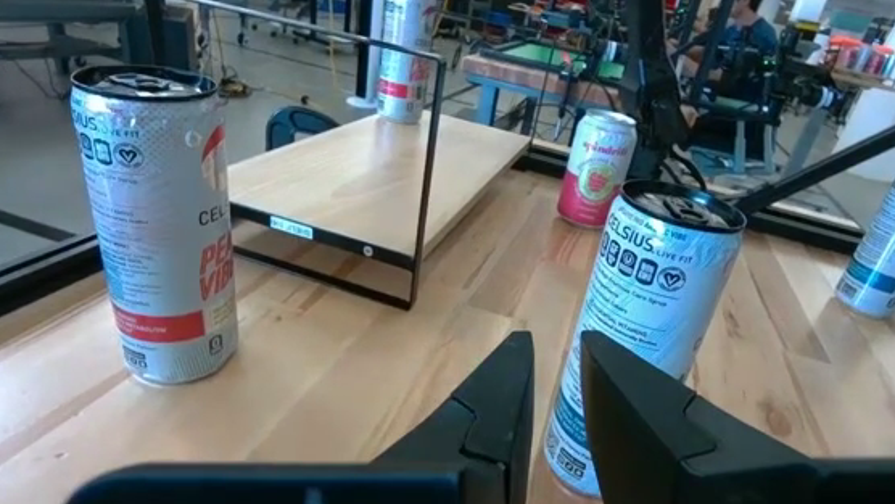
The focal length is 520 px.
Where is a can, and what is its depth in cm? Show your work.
Location: (643, 335)
Edges: (580, 316), (692, 361)
Size in the image = sqrt((692 - 580)^2 + (361 - 316)^2) = 121 px
Real size: about 5.3 cm
Distance = focal length * real size / size in the image = 520 * 5.3 / 121 = 22.8 cm
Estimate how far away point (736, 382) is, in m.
0.395
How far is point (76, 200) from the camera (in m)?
2.062
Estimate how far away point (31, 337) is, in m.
0.294
